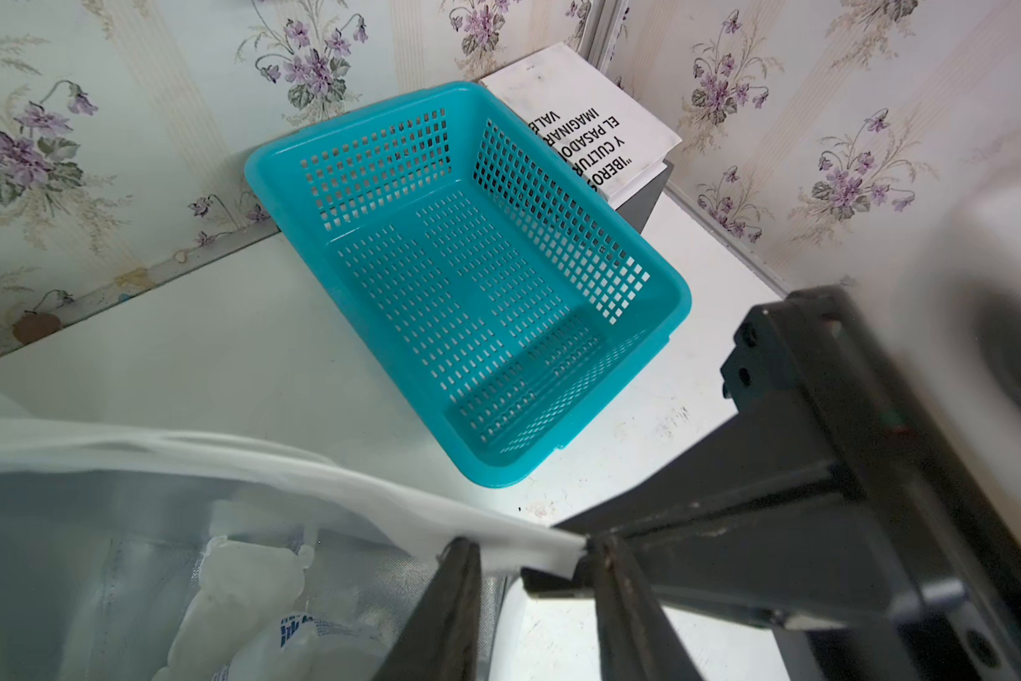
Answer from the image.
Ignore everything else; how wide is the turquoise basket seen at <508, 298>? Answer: 354 mm
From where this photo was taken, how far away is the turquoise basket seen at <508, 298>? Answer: 472 mm
